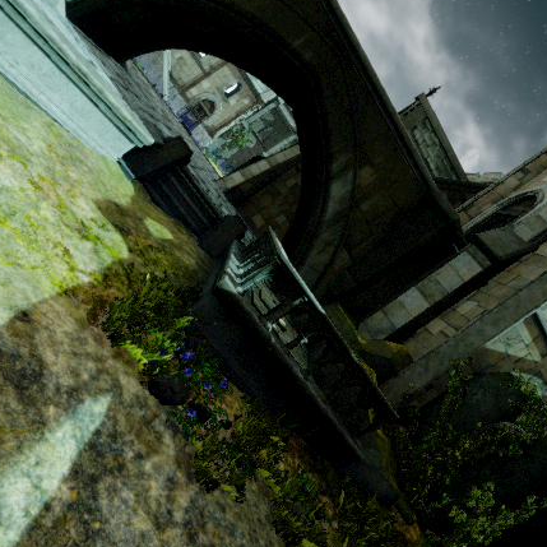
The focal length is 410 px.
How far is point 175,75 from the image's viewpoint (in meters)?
39.2

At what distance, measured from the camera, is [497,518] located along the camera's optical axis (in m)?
7.96

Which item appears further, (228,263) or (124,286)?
(228,263)

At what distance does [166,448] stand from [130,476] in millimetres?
628

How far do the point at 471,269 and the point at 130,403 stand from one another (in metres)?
8.78

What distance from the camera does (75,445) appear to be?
3.58 meters

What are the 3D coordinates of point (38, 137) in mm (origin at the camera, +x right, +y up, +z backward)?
(-3373, 1982, -6572)

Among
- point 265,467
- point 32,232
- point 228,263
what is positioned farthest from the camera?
point 228,263

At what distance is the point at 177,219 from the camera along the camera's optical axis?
9951mm

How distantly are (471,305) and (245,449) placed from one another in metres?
7.56

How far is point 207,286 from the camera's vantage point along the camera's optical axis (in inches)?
302

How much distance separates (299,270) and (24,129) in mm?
6093

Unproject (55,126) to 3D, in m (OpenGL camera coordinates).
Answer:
(-3.55, 2.42, -7.42)

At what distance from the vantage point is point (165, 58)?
36.5 metres

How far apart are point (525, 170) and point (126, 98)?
42.6 feet

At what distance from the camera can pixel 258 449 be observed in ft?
18.7

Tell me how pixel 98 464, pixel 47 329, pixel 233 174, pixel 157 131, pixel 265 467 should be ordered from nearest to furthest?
pixel 98 464, pixel 47 329, pixel 265 467, pixel 157 131, pixel 233 174

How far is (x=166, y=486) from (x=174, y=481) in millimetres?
132

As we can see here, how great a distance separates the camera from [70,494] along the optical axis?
327 cm

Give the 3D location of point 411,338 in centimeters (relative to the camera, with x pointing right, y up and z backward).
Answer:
(385, -182, -1085)

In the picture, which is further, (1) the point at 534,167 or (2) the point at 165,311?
(1) the point at 534,167

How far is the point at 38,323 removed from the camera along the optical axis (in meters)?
4.10

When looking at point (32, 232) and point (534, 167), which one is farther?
point (534, 167)
